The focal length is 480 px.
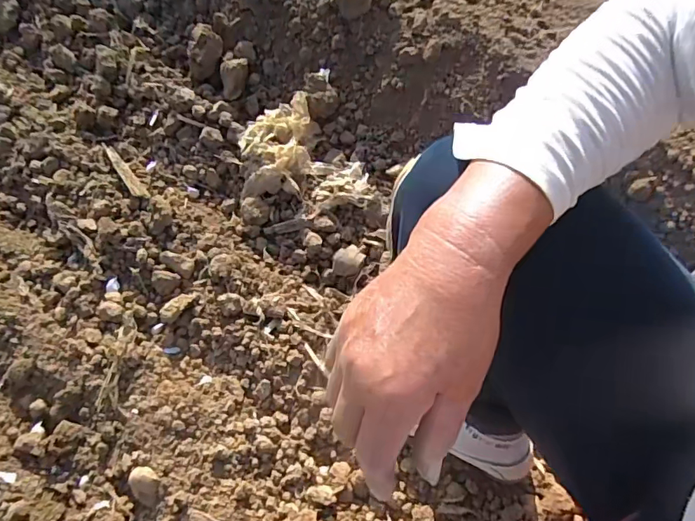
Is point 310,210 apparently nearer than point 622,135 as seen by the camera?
No

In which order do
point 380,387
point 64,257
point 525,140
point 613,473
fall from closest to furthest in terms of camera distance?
point 380,387, point 525,140, point 613,473, point 64,257

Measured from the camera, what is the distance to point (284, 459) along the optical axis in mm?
608

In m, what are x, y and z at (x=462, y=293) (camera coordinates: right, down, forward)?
(0.054, 0.016, 0.229)

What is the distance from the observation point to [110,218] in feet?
2.34

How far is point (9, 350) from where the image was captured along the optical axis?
2.141 ft

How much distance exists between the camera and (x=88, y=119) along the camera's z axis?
843mm

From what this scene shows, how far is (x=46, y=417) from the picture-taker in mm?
626

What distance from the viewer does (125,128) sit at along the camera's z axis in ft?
2.74

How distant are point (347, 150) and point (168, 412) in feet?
1.56

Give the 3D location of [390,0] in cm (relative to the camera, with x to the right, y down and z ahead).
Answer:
(6.9, -41.9, 77.9)

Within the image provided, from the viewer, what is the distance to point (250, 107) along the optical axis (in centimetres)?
84.3

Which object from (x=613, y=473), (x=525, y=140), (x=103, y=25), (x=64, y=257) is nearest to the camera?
(x=525, y=140)

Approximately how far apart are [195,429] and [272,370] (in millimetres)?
121

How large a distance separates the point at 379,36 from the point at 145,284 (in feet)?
1.75

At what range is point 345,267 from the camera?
0.71 m

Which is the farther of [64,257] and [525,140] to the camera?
[64,257]

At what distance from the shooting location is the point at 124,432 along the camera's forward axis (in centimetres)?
60.8

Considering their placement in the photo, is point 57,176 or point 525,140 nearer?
point 525,140

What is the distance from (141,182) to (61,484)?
430 mm

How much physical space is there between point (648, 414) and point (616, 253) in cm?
13.8

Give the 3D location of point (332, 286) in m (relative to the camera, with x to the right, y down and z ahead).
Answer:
(-0.022, 0.039, 0.729)

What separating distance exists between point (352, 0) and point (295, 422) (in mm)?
642
